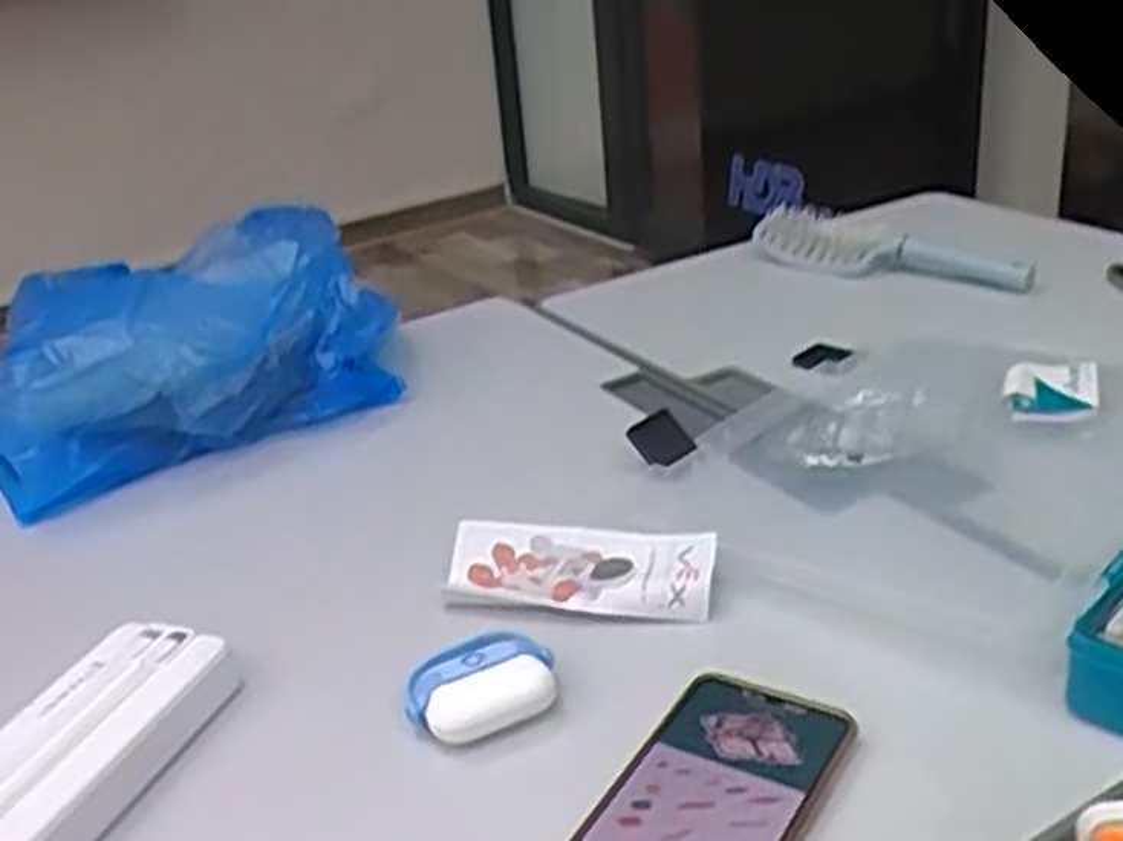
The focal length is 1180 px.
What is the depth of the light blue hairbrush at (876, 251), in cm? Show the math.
Edges: (755, 228), (1033, 283)
Actual size across the view ≈ 23.9 cm
Apparent size = √((1033 − 755)² + (283 − 228)²) = 283 px
Depth = focal length × actual size / apparent size = 1180 × 23.9 / 283 = 99.7 cm
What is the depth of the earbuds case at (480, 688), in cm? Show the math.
Edges: (407, 717), (553, 656)
Actual size across the view ≈ 7.1 cm
Apparent size = √((553 − 407)² + (717 − 656)²) = 158 px
Depth = focal length × actual size / apparent size = 1180 × 7.1 / 158 = 53.0 cm
